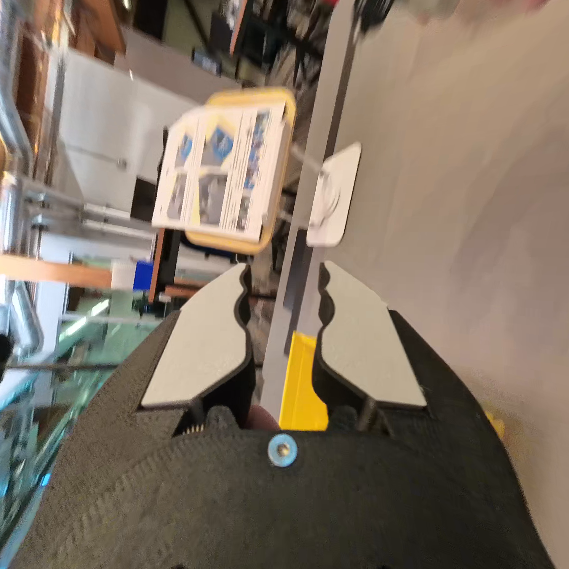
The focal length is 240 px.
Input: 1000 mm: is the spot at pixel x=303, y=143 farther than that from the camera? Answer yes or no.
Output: yes
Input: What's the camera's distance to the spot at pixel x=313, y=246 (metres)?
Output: 0.644 m
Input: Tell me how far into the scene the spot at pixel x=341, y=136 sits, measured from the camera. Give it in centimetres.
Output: 59.4 cm
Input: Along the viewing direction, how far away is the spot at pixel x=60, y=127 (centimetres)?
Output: 354.9 cm
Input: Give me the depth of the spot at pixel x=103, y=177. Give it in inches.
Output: 151.3 in
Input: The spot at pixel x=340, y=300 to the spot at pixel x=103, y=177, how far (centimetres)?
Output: 506.3 cm
